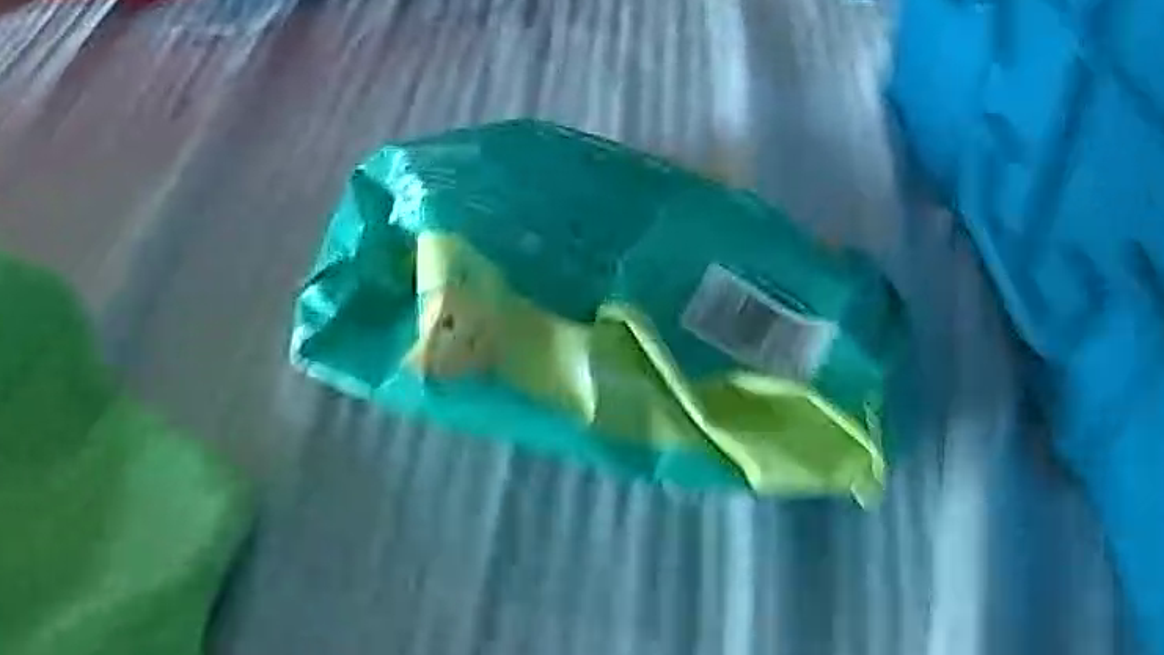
Let me know the length of the teal snack packet at 608,313.
~5.4 inches
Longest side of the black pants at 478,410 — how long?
not in the image
